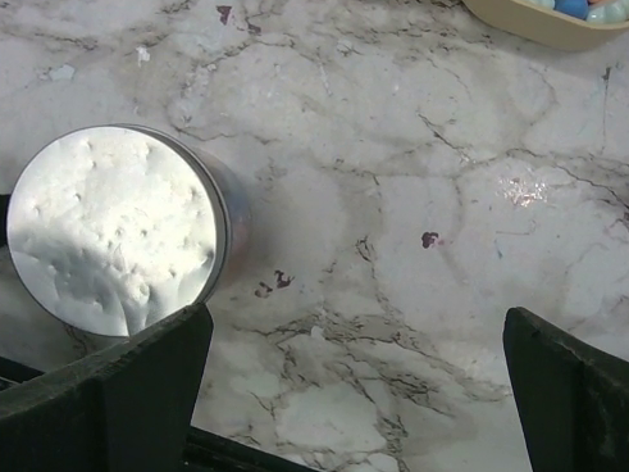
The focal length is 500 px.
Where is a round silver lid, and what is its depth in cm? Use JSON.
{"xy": [112, 230], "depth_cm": 19.2}
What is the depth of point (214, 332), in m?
0.266
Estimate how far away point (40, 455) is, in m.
0.075
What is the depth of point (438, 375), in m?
0.268
